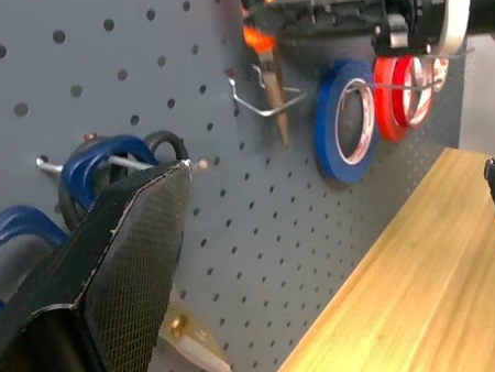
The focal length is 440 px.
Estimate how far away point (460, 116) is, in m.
0.737
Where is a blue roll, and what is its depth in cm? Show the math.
Pixel: (347, 167)
Edge pixels: (347, 62), (347, 183)
Size in the image = 183 − 62 = 121 px
True size ≈ 11.1 cm
Distance = focal length × true size ÷ size in the image = 440 × 11.1 ÷ 121 = 40.4 cm
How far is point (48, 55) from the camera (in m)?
0.180
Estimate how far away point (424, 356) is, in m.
0.386
